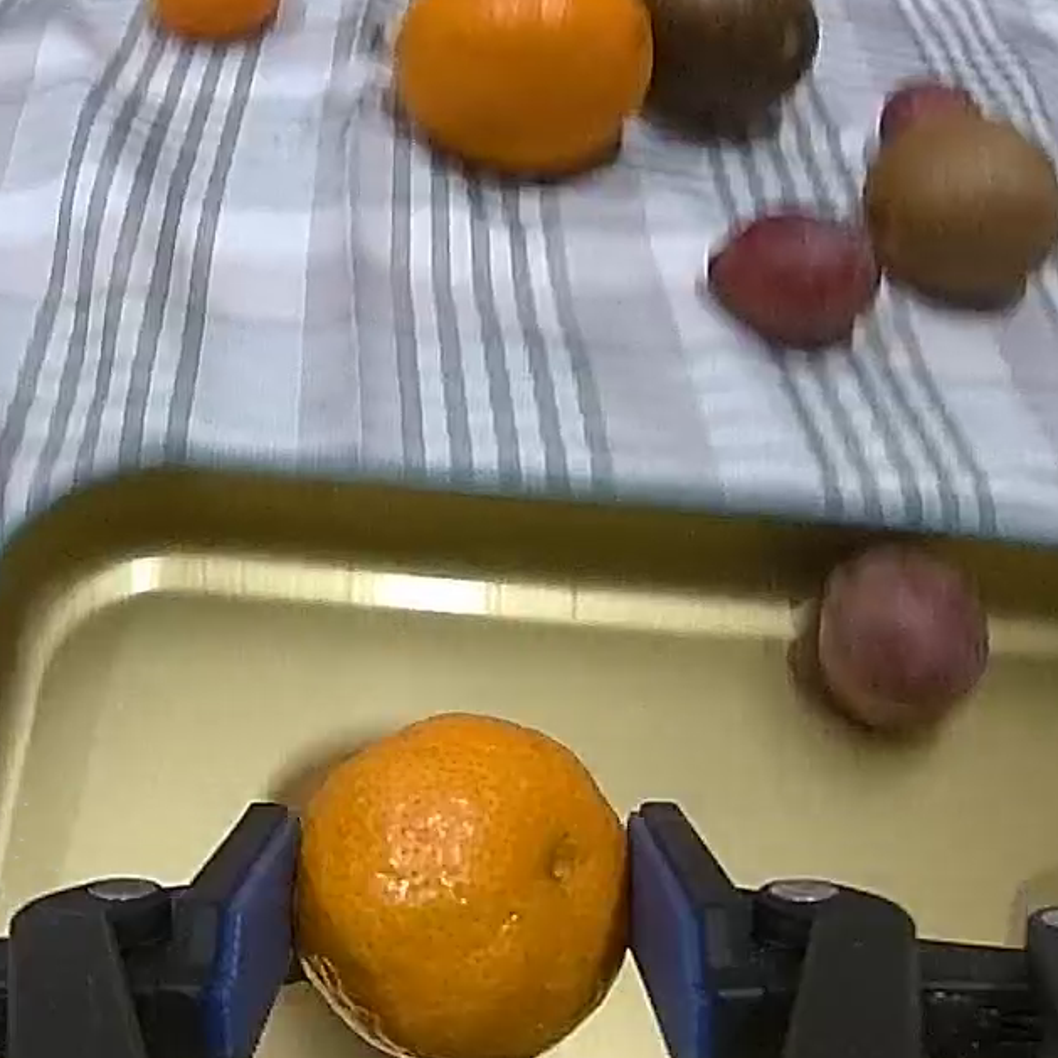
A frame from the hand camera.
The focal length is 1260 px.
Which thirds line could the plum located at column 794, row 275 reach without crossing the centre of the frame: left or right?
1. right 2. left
1
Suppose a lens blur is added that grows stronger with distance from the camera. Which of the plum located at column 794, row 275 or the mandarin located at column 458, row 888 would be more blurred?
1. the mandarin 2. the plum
2
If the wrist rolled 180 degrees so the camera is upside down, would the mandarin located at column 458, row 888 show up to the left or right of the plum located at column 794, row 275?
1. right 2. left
1
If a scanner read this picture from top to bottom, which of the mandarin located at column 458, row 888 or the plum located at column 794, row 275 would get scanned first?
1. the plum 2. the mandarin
1
